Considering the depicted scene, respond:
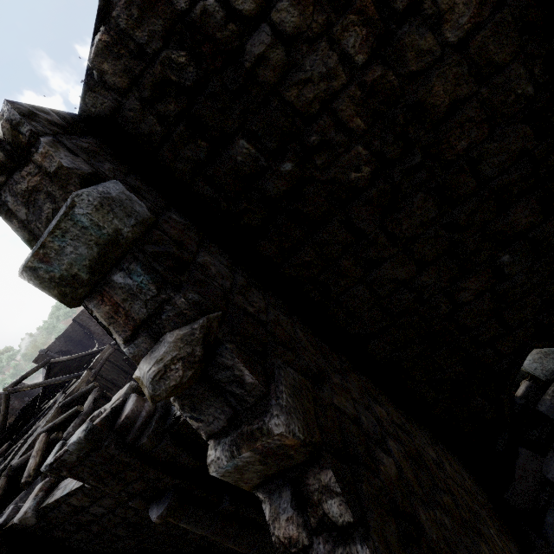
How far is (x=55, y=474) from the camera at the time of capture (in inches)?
195

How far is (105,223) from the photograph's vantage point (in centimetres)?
193

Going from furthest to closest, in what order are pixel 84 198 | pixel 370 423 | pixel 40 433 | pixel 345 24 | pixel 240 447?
1. pixel 40 433
2. pixel 370 423
3. pixel 345 24
4. pixel 240 447
5. pixel 84 198

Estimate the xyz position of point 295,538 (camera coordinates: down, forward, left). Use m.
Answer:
(1.92, 2.03, -0.14)

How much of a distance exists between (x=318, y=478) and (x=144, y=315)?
1.79m

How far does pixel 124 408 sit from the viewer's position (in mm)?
5289

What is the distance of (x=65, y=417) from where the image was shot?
15453 mm

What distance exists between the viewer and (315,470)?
209 cm

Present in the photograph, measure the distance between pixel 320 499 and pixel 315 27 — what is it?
3.94 meters

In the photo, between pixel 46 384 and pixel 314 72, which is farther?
pixel 46 384

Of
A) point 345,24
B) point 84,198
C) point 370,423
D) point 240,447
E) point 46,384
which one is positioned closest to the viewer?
point 84,198

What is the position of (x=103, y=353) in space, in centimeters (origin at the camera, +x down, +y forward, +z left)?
(686, 2480, 1554)

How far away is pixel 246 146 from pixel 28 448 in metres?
19.8

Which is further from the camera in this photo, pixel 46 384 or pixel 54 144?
pixel 46 384

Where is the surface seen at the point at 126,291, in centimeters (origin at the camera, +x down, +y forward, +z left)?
(11, 213, 116)

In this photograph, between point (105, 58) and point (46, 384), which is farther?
point (46, 384)

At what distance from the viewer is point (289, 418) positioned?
2.00m

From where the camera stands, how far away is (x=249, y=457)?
2031mm

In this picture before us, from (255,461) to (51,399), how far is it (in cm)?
3221

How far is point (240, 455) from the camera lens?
202 cm

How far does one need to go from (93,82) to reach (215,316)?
8.51 feet

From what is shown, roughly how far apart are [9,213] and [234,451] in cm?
256

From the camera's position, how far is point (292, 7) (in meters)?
2.48
